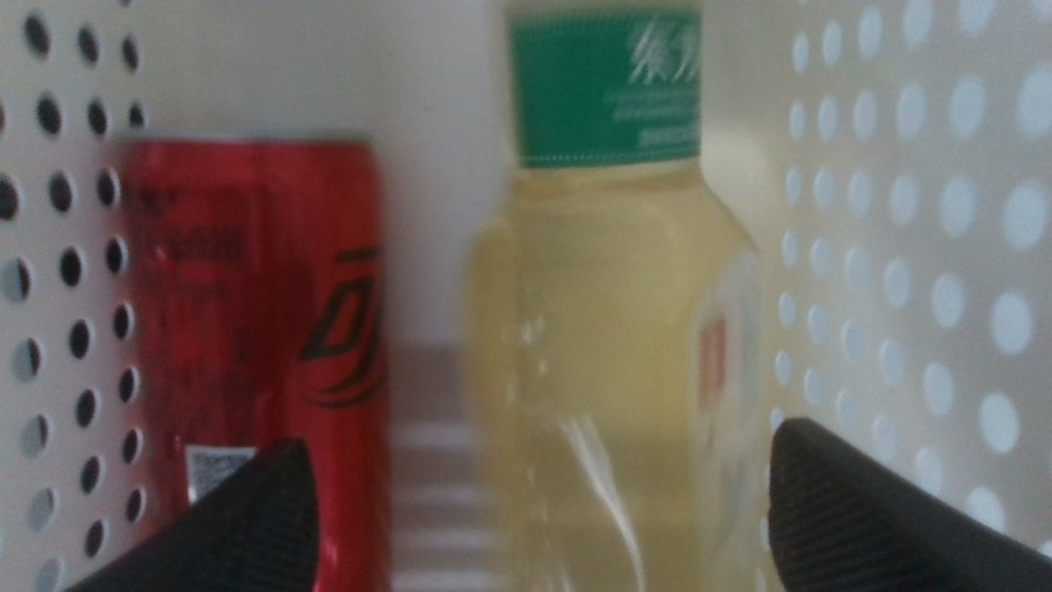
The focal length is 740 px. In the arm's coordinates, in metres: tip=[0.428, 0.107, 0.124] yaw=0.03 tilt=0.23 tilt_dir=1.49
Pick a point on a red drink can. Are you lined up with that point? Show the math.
Red drink can: pixel (263, 313)
Spot straight below the gripper: (534, 362)
Offset right in the picture ~ -0.066 m
Offset up in the picture ~ 0.020 m
Picture right, in the arm's axes = (cos(yaw), sin(yaw)) = (cos(0.03), sin(0.03)) = (1.000, 0.030)
Picture up, in the arm's axes = (-sin(yaw), cos(yaw)) = (-0.030, 1.000)
Move = offset right * picture right + offset up * picture up = -0.066 * (1.000, 0.030) + 0.020 * (-0.030, 1.000) = (-0.067, 0.018) m
Target = tip + move = (0.428, 0.107) + (-0.067, 0.018) = (0.361, 0.125) m
Length of the move = sqrt((-0.067)**2 + 0.018**2) = 0.069 m
Lined up (within 0.02 m)? 0.069 >= 0.02, so no
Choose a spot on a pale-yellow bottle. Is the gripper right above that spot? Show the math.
Pale-yellow bottle: pixel (617, 344)
Spot straight below the gripper: (534, 362)
Offset right in the picture ~ 0.023 m
Offset up in the picture ~ 0.005 m
Picture right, in the arm's axes = (cos(yaw), sin(yaw)) = (cos(0.03), sin(0.03)) = (1.000, 0.030)
Picture up, in the arm's axes = (-sin(yaw), cos(yaw)) = (-0.030, 1.000)
Move = offset right * picture right + offset up * picture up = 0.023 * (1.000, 0.030) + 0.005 * (-0.030, 1.000) = (0.023, 0.006) m
Target = tip + move = (0.428, 0.107) + (0.023, 0.006) = (0.451, 0.113) m
Length of the move = sqrt(0.023**2 + 0.006**2) = 0.024 m
Lined up (within 0.02 m)? 0.024 >= 0.02, so no
